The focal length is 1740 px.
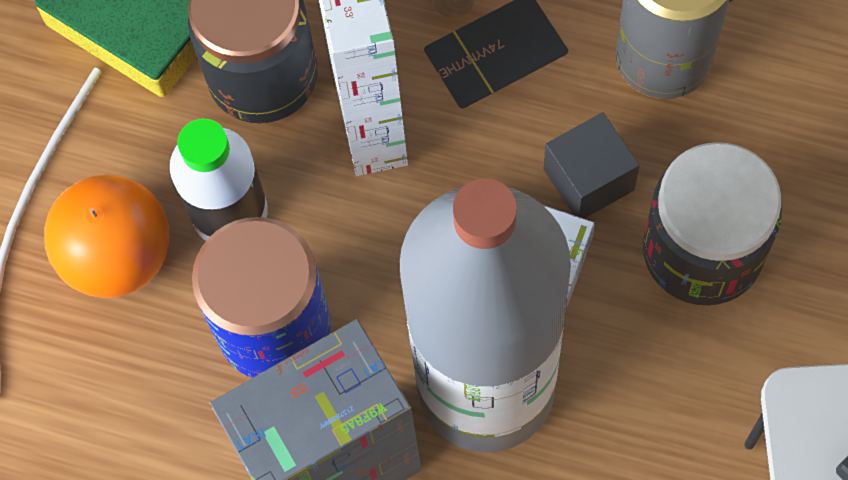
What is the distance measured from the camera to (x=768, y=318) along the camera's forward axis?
111.9 cm

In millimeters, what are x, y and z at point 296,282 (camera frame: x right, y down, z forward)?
(-75, 25, 1022)

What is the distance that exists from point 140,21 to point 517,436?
380 mm

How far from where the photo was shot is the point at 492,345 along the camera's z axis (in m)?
0.878

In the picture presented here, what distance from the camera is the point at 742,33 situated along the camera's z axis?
1.190m

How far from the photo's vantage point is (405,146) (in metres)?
1.134

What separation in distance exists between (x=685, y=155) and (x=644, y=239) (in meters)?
0.084

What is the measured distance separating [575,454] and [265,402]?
0.236 m

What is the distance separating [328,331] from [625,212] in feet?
0.696

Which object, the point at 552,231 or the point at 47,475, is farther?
the point at 47,475

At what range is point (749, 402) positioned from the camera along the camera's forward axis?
3.609ft

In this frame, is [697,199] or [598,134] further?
[598,134]

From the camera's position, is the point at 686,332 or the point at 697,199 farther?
the point at 686,332

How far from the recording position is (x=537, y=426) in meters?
1.088

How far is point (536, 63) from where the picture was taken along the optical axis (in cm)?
118.7

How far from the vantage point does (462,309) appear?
2.832 ft

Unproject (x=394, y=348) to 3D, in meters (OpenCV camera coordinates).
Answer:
(-0.019, 0.070, 1.121)
